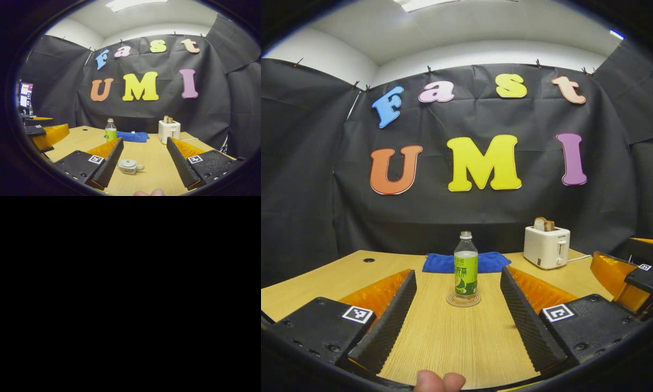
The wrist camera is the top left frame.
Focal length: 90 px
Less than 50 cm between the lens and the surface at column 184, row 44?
no
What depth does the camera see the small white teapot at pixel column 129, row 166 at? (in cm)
19.7
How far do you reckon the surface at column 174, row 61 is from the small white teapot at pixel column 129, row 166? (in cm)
103.1
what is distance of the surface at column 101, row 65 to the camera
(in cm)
127.1
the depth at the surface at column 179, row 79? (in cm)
72.8
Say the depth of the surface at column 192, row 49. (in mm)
720
